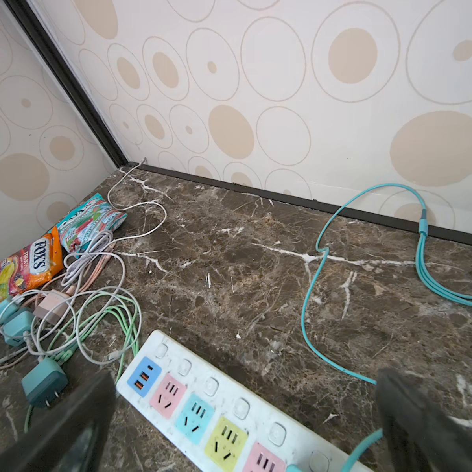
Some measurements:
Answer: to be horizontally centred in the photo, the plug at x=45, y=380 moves right.
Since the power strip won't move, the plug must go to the right in the image to meet it.
